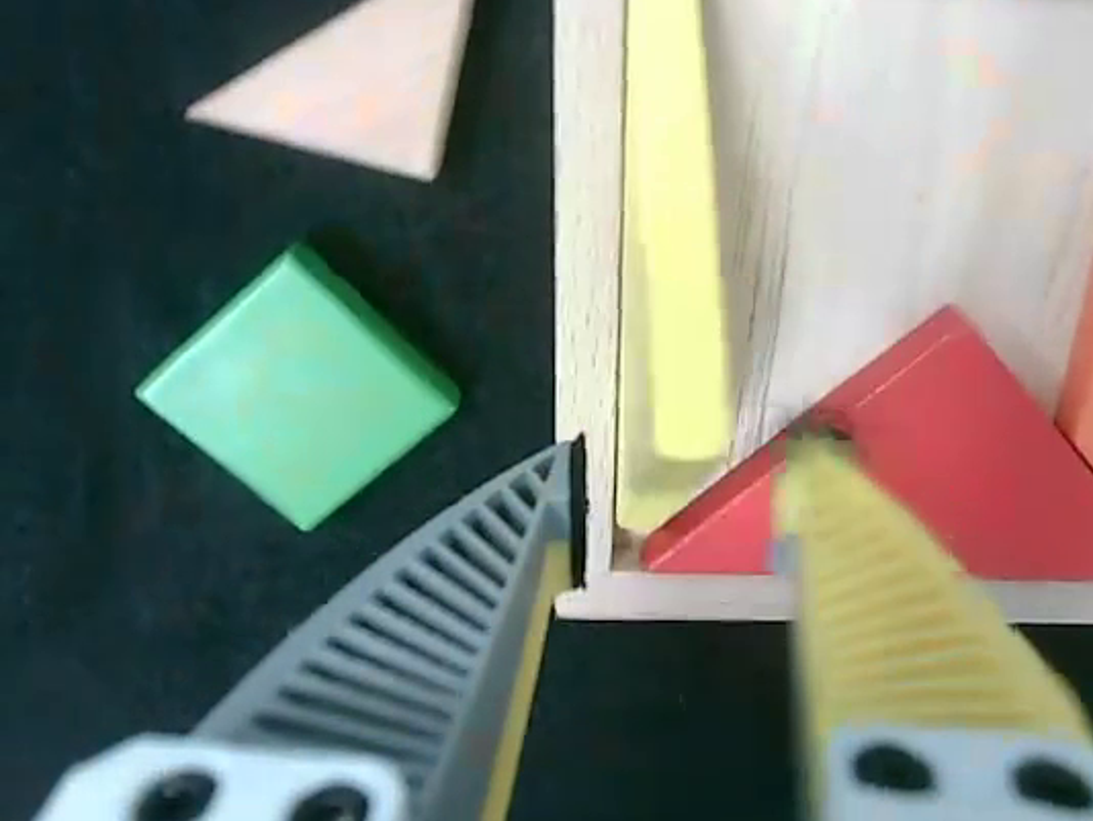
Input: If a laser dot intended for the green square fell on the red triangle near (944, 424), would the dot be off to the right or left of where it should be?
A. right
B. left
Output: A
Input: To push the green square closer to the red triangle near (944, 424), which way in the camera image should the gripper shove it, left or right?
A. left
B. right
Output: B
